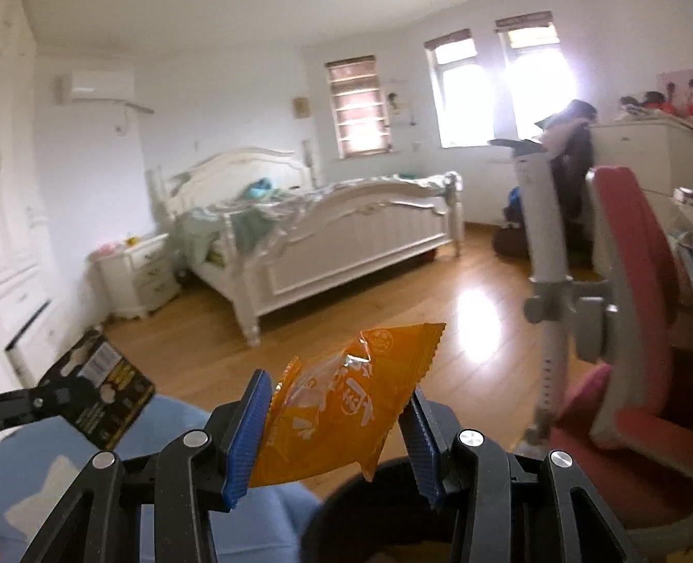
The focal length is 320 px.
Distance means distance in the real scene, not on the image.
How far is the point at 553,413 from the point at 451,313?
3.779ft

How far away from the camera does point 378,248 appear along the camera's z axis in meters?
2.062

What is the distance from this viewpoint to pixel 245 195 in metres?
3.241

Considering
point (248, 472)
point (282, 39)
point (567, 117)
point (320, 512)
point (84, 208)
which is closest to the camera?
point (248, 472)

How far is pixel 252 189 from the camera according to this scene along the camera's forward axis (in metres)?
3.223

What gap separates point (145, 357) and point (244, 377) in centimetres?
80.4

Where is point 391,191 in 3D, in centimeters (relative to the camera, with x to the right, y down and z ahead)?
(29.3, -58.5, 200.9)

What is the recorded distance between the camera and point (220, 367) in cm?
144.6

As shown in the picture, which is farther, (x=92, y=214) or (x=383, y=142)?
(x=383, y=142)

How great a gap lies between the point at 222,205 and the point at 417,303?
2.249 metres

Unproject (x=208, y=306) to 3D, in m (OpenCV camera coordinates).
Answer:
(-1.045, 0.180, 2.259)

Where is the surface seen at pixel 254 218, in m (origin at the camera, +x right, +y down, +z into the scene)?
(-0.440, -0.310, 1.485)

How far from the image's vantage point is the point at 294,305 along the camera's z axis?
2052mm

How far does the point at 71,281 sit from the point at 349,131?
3567mm

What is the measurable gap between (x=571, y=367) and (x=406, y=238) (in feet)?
4.670

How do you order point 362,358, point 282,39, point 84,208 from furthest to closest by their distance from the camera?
point 282,39, point 84,208, point 362,358

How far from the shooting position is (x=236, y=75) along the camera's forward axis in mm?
3079

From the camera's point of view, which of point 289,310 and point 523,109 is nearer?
point 289,310

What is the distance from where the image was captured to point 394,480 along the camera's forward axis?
1.192 ft

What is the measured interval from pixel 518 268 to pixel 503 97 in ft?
6.078

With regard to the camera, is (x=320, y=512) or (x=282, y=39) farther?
(x=282, y=39)

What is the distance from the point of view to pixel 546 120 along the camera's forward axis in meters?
1.874

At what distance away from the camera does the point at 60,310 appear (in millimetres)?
1302
